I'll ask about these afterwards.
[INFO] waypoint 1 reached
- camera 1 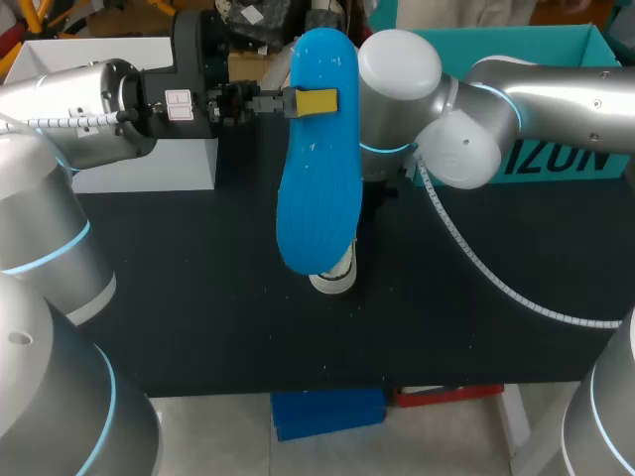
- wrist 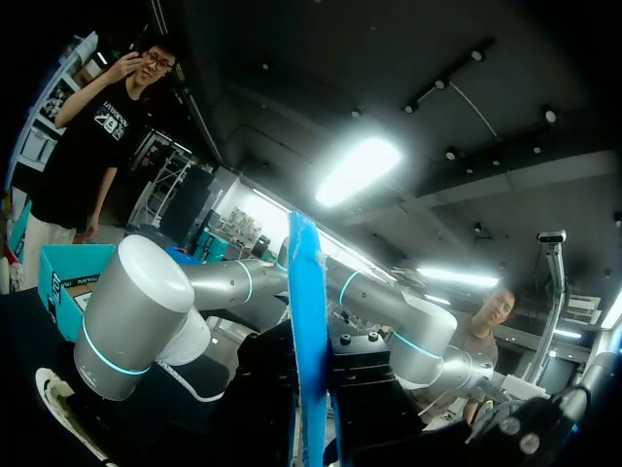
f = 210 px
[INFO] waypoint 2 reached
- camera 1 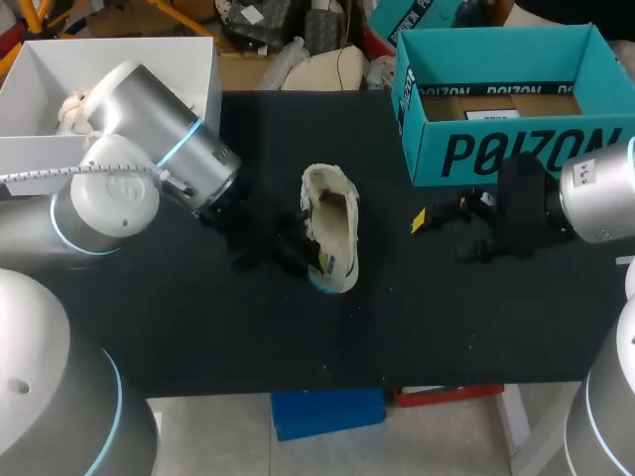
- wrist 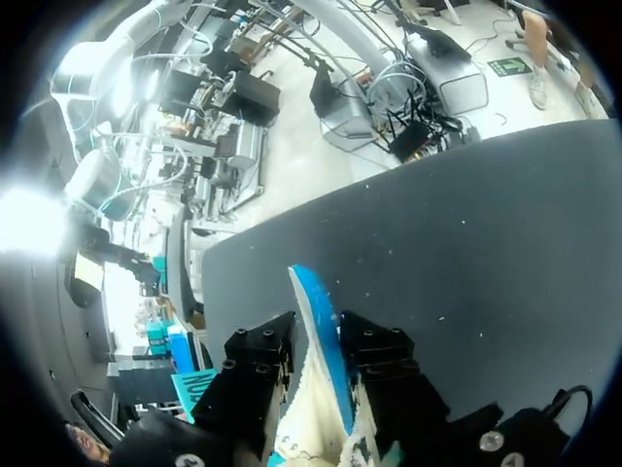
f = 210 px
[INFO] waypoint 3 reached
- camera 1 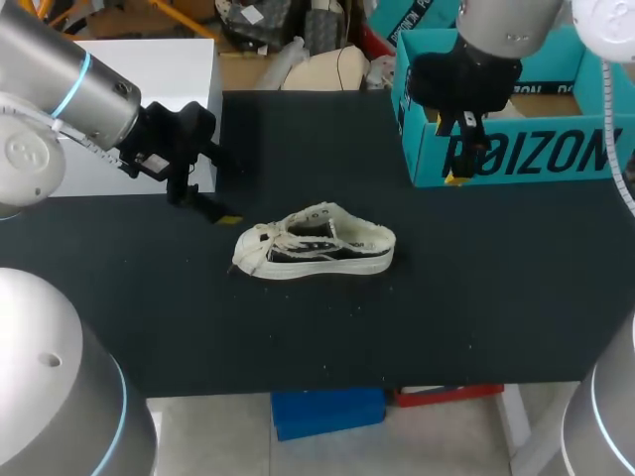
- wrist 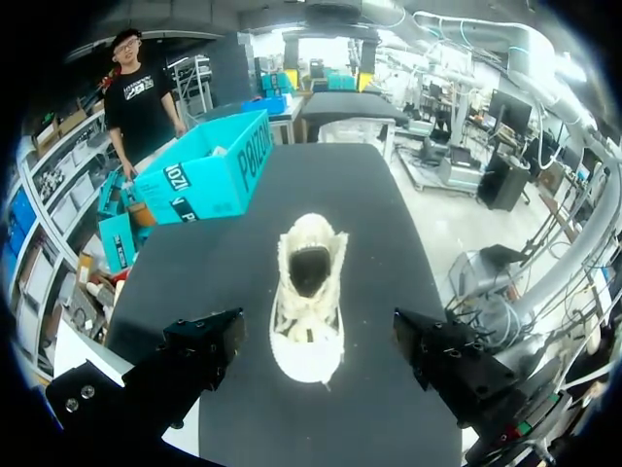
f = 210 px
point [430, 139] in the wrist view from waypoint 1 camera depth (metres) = 1.7
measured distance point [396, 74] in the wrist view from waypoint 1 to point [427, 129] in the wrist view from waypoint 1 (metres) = 0.6
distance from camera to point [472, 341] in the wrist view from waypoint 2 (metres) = 0.1
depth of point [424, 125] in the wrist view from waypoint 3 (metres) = 2.3
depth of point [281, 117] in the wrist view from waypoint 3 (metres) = 1.2
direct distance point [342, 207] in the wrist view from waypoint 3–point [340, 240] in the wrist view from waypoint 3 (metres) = 0.2
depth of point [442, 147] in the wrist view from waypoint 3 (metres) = 1.7
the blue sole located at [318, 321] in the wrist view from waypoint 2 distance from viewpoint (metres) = 0.1
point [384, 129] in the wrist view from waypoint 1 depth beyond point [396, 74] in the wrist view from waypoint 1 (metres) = 0.7
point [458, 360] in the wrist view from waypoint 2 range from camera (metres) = 0.1
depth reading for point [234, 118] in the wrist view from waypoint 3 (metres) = 0.6
